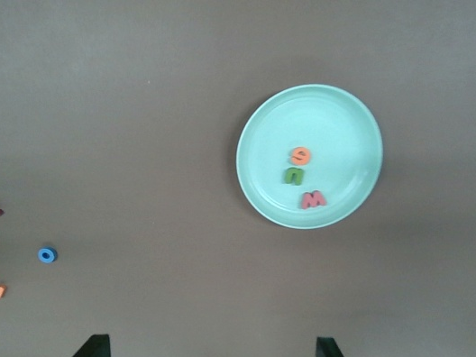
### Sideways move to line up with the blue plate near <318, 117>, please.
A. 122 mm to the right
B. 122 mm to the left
A

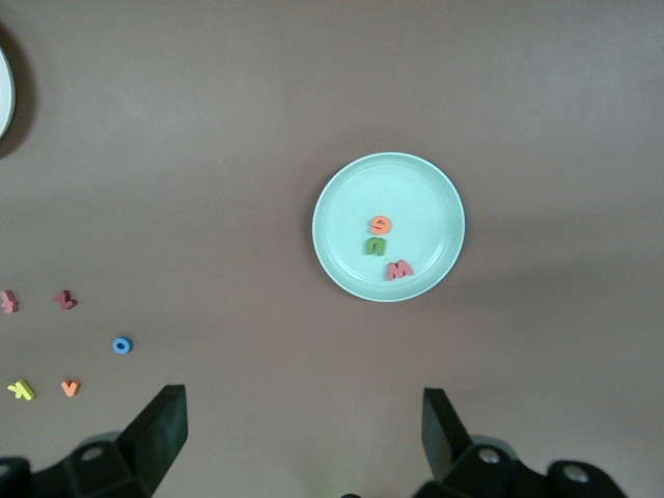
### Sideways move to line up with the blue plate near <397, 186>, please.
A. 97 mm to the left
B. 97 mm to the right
B

